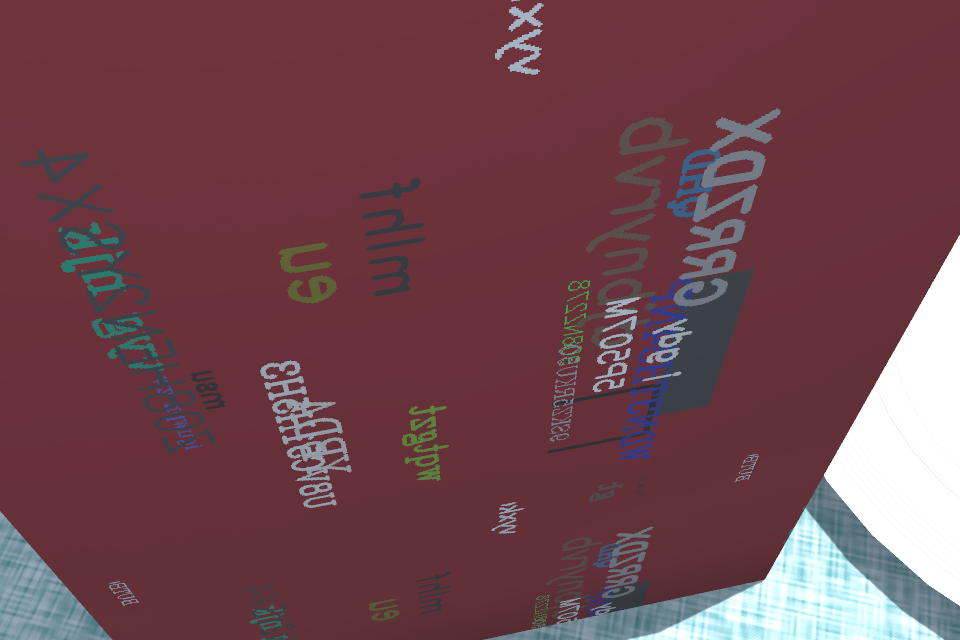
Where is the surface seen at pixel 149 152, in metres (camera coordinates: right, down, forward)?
(-0.036, -0.018, 0.118)

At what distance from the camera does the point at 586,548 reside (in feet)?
0.783

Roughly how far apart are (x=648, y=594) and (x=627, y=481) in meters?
0.070

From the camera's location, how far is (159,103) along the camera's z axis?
0.369 ft

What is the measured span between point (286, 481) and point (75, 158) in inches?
3.24

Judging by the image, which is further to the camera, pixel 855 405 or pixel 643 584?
pixel 643 584

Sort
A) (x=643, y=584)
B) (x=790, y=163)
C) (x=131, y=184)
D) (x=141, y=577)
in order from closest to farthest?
(x=131, y=184), (x=790, y=163), (x=141, y=577), (x=643, y=584)

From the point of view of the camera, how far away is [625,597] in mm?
271

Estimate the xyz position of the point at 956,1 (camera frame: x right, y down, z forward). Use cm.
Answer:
(5.5, -3.6, 12.5)

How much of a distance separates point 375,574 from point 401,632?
38 millimetres

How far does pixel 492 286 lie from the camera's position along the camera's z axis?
0.496ft

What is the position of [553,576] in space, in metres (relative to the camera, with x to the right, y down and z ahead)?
(0.017, 0.058, 0.248)

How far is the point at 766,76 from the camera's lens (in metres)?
0.128

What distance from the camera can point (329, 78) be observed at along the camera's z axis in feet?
0.376

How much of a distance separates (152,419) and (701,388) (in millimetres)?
91

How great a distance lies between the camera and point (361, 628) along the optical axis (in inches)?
9.82

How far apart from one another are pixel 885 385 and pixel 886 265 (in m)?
0.151

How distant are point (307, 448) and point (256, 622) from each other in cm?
7.4

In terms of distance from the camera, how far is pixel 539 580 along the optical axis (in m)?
0.249

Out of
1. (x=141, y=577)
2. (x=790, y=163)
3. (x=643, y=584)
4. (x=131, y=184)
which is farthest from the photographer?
(x=643, y=584)

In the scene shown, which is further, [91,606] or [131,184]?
[91,606]

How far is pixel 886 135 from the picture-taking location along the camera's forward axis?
142mm
